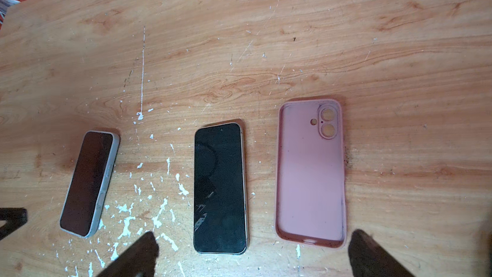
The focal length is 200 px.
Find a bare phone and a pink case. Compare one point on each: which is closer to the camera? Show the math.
Bare phone: at (220, 189), depth ≈ 25.3 cm
Pink case: at (310, 176), depth ≈ 22.8 cm
Comparison: 22.8 < 25.3
Closer: pink case
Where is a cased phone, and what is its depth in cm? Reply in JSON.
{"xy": [91, 184], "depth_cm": 31.5}
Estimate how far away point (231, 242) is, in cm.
23.3
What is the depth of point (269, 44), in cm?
29.0
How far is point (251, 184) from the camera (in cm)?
25.0
